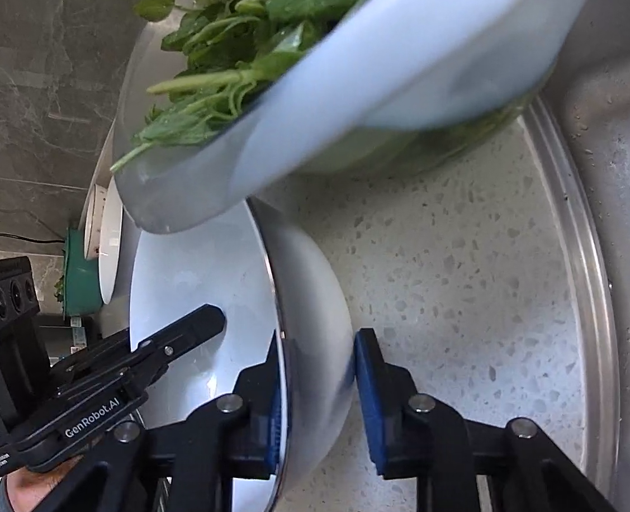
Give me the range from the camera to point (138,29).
24.9 cm
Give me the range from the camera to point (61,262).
78.0 cm
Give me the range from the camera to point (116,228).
30.3 cm
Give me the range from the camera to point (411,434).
6.9 cm
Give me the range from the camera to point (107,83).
30.2 cm
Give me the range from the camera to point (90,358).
16.9 cm
